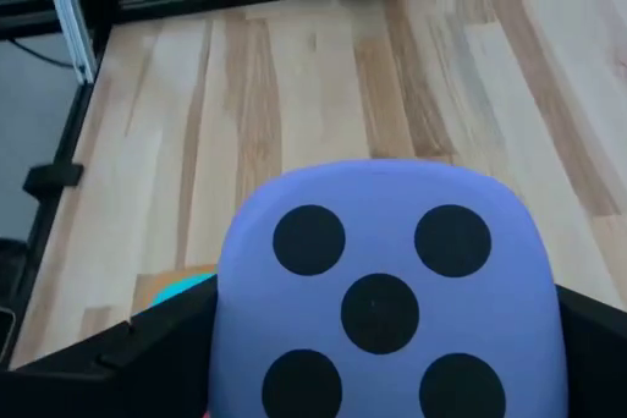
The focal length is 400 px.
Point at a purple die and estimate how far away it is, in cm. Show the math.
Position in the image: (389, 324)
Edge pixels: (219, 300), (556, 300)
Size in pixels = 556 − 219 = 337 px
True size ≈ 7.3 cm
Depth = focal length × true size ÷ size in pixels = 400 × 7.3 ÷ 337 = 8.7 cm
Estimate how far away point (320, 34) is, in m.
0.489
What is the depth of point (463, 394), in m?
0.078
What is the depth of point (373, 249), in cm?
8.6
